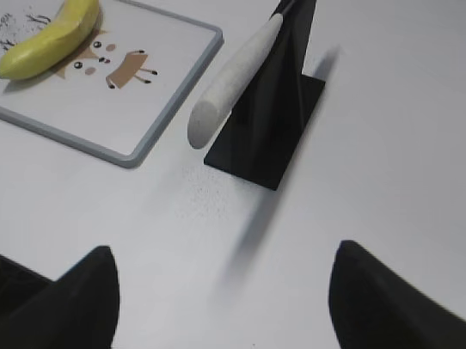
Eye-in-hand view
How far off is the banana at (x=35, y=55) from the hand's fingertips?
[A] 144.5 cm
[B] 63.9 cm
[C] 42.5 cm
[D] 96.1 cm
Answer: C
